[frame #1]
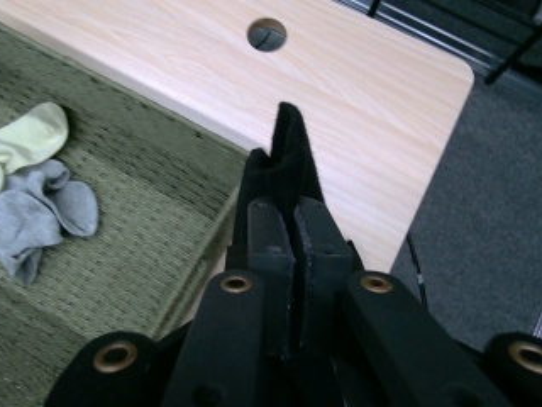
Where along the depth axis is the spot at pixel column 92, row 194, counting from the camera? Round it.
38 cm
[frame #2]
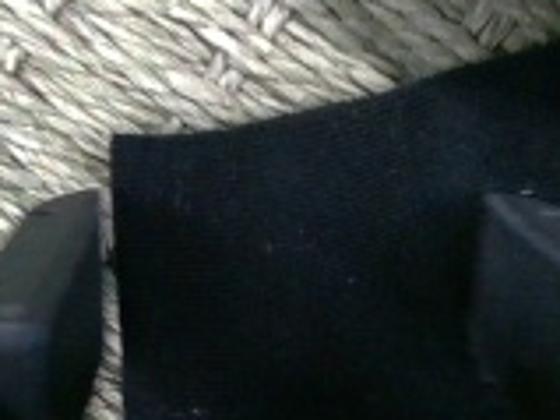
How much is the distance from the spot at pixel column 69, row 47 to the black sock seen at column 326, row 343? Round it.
5 cm
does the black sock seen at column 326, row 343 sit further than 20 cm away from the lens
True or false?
false
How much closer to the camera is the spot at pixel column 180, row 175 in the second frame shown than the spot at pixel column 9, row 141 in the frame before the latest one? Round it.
30 cm
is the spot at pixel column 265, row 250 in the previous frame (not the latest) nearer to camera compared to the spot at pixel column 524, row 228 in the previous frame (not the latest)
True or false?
true
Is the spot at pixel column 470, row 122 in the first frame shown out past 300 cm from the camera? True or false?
false
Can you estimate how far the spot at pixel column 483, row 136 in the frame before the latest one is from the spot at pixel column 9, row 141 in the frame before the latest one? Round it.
121 cm
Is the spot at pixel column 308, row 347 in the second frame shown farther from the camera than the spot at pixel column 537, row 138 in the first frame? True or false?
false
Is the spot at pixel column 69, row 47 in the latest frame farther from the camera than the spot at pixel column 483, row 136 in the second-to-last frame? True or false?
false
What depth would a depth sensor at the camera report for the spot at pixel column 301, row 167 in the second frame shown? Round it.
10 cm
